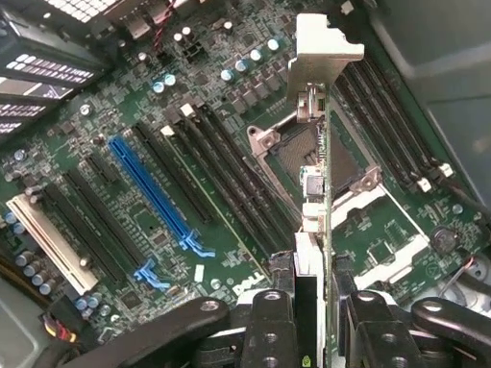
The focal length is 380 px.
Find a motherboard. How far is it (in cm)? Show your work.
Pixel: (150, 197)
Edge pixels: (40, 289), (400, 79)
Size in pixels = √((400 − 40)² + (289 − 79)²) = 417 px
Physical size ≈ 31.8 cm
Depth = focal length × physical size ÷ size in pixels = 380 × 31.8 ÷ 417 = 29.0 cm
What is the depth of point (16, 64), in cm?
18.8
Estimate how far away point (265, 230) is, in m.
0.295
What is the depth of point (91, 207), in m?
0.276
